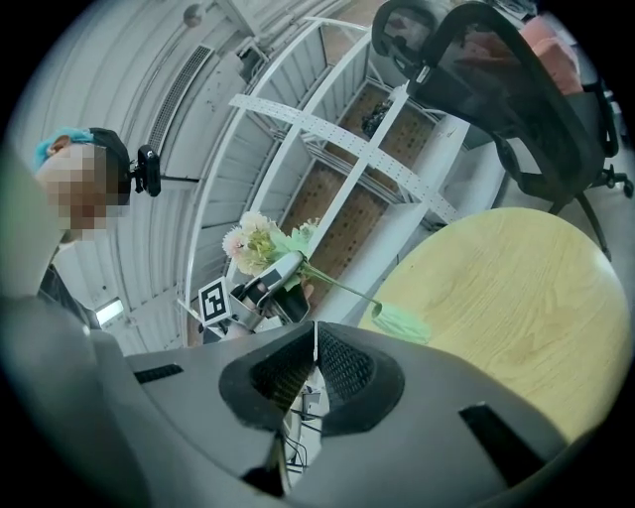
Find the distance between the spot at pixel 406,280 and the leaf at 404,322. Measure in m. Leave out the unit.
0.21
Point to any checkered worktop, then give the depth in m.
can't see any checkered worktop
Where in the image can you see any flowers?
255,241
